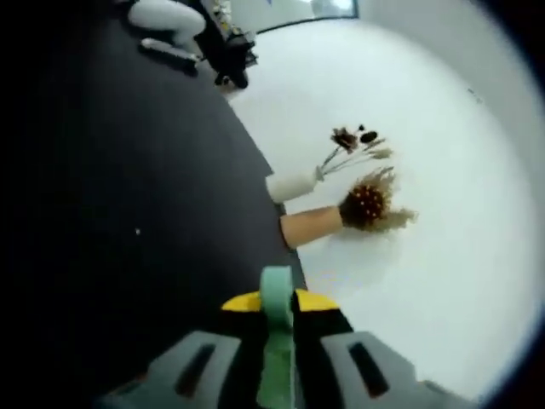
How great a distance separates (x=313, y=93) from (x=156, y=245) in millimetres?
879

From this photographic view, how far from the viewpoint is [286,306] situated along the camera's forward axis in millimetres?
85

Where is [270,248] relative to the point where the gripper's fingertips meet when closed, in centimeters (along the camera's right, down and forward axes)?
(-1.5, 1.6, 15.9)

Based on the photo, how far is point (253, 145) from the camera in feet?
1.384

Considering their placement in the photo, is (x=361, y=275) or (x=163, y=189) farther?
(x=361, y=275)

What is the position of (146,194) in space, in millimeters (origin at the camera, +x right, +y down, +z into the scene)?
(-77, -7, 82)

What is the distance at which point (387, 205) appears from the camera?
0.433 m

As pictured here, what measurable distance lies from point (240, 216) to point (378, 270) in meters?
0.457

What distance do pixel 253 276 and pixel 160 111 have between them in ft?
0.613

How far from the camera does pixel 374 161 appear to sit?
0.552 metres

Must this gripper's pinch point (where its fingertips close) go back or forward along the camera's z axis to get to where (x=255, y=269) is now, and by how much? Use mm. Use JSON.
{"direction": "forward", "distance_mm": 72}

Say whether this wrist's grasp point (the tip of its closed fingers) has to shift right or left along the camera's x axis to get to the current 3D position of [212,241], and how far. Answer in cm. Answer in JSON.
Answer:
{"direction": "left", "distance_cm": 5.3}

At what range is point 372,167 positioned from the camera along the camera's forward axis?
1.797ft

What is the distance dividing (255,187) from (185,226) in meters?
0.219

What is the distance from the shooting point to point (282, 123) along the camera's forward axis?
70.3 centimetres

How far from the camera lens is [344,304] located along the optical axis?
45.4 centimetres

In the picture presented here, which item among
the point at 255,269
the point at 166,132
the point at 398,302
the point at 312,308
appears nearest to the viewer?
the point at 312,308

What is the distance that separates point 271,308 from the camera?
8.5 cm

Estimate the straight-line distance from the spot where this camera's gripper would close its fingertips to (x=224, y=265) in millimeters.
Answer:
48

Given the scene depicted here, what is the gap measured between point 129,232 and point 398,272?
602 millimetres

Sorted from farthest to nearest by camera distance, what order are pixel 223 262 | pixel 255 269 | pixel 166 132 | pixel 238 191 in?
pixel 238 191, pixel 255 269, pixel 223 262, pixel 166 132

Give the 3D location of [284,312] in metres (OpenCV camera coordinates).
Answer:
(0.002, 0.057, 0.084)

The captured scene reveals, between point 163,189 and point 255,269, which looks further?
point 255,269

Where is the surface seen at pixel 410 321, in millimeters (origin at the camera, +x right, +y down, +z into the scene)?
(415, 367, 368)

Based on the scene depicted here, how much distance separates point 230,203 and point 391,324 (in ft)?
1.896

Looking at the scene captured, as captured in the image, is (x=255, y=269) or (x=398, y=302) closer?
(x=255, y=269)

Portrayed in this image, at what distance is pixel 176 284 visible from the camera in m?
0.082
